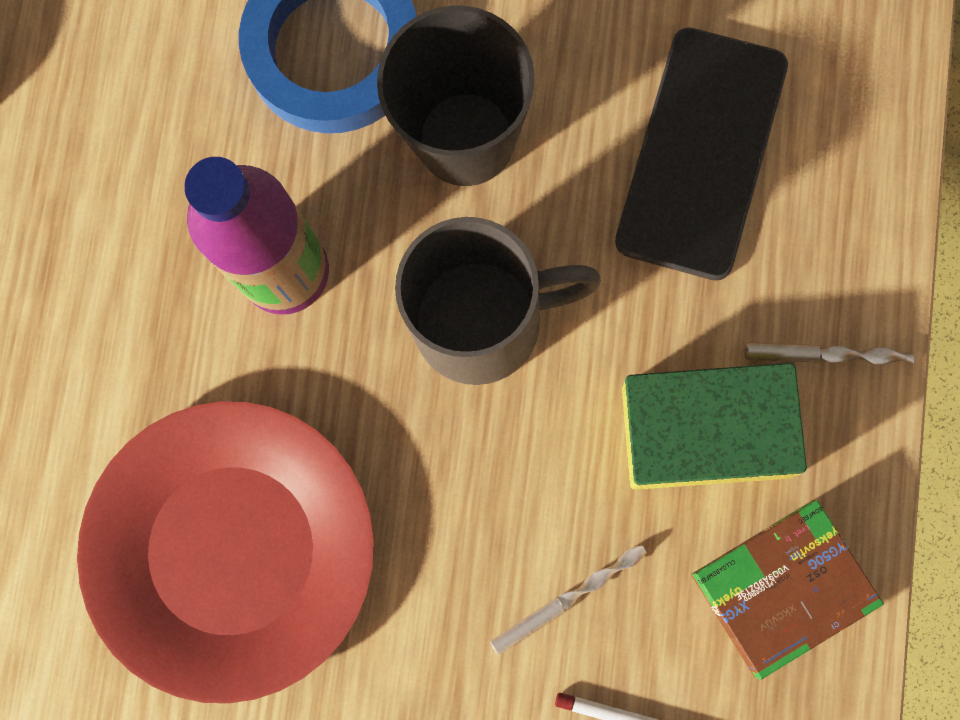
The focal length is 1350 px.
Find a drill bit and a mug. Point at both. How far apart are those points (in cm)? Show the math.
Drill bit: pixel (563, 602), depth ≈ 79.6 cm
Mug: pixel (479, 298), depth ≈ 83.3 cm
Difference across the image ≈ 18.7 cm
Depth difference = 83.3 - 79.6 = 3.7 cm
Straight-line distance = √(difference across the image² + depth difference²) = √(18.7² + 3.7²) = 19.1 cm
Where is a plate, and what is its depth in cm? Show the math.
Position in the image: (225, 552)
Edge pixels: (218, 702), (231, 402)
Size in the image = √((231 - 218)² + (702 - 402)²) = 300 px
Physical size ≈ 17.5 cm
Depth = focal length · physical size / size in the image = 1350 · 17.5 / 300 = 78.8 cm
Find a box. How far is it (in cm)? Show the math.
Position in the image: (787, 589)
Edge pixels: (724, 627), (849, 551)
Size in the image = √((849 - 724)² + (627 - 551)²) = 146 px
Physical size ≈ 8.4 cm
Depth = focal length · physical size / size in the image = 1350 · 8.4 / 146 = 77.7 cm
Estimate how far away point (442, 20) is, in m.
0.771
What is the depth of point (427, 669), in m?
0.801
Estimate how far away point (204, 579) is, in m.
0.812
